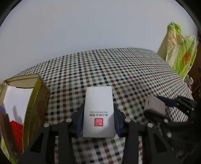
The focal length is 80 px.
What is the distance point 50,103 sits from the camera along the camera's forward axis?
11.3cm

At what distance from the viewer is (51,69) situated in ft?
0.557

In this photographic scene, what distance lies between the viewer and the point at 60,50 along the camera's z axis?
220mm

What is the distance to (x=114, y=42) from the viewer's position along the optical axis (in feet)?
0.858

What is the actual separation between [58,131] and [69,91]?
0.077 meters

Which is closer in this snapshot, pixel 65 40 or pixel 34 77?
pixel 34 77

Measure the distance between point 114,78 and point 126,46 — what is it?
227mm

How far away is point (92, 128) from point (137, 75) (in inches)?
6.12

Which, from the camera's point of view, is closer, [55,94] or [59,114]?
[59,114]

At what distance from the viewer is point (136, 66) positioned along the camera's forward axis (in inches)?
7.82

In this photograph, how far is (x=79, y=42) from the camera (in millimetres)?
222

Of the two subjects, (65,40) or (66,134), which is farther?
(65,40)

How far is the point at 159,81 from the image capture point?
0.167m

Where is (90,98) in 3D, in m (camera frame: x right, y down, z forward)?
(-0.012, 0.020, 0.119)

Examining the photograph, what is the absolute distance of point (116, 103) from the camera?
122mm

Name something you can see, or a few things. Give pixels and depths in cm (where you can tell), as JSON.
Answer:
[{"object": "flat white box", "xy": [99, 112], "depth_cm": 10.7}, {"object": "open gold tin", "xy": [31, 96]}, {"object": "checked cloth", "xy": [113, 70], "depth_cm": 17.6}, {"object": "red block", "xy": [17, 133]}]

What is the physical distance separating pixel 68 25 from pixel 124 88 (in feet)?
0.757

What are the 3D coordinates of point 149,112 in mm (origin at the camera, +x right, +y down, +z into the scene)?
(92, 48, 111)
